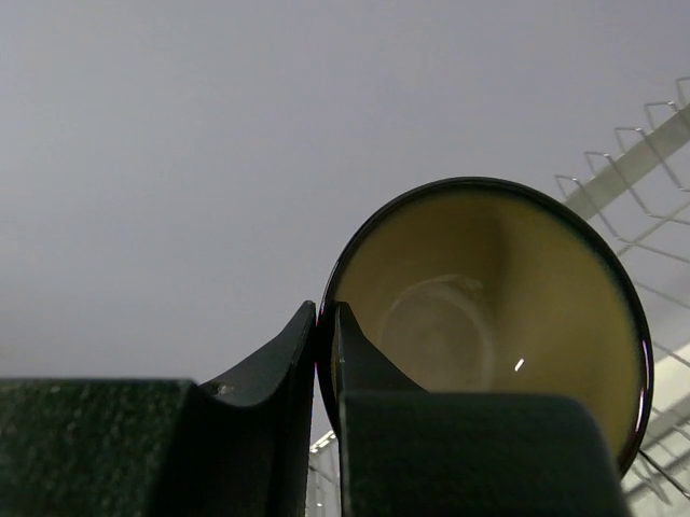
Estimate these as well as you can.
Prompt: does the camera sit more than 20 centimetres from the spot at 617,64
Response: yes

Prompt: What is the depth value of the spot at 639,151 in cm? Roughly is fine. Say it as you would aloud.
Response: thirty-four centimetres

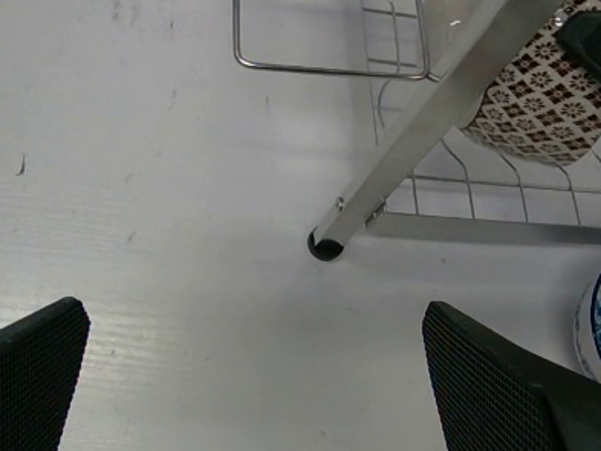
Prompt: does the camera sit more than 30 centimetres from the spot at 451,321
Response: no

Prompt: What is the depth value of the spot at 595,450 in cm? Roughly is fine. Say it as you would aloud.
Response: seven centimetres

